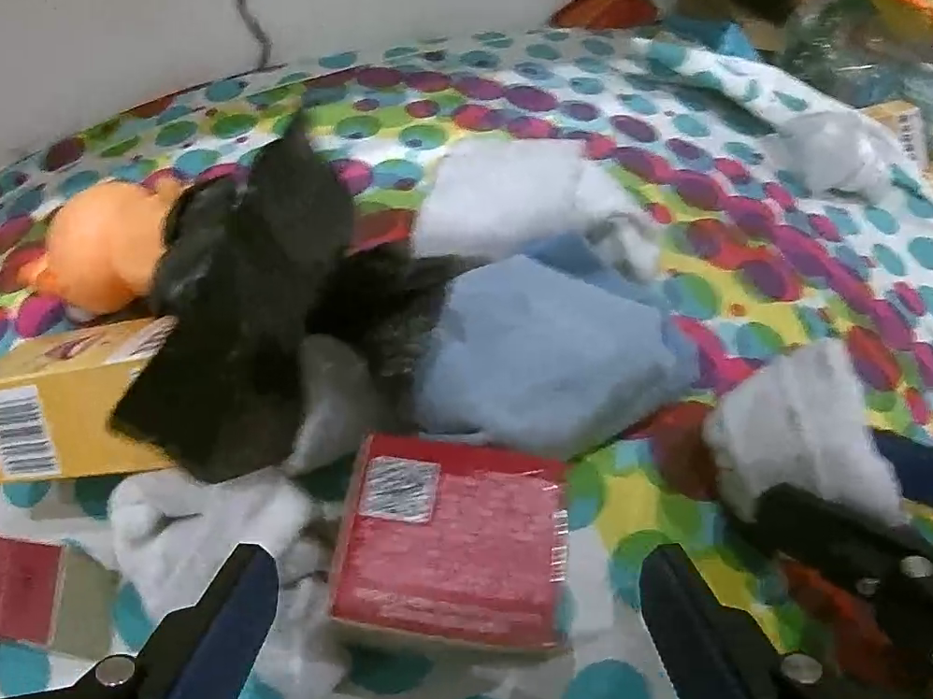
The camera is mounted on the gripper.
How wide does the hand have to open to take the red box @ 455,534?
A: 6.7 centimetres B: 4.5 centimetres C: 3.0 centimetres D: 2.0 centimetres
B
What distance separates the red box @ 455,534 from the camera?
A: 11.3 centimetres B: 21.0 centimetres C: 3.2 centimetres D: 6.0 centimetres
A
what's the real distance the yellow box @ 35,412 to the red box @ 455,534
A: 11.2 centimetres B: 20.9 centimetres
A
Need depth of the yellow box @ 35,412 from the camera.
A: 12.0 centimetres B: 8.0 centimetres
A
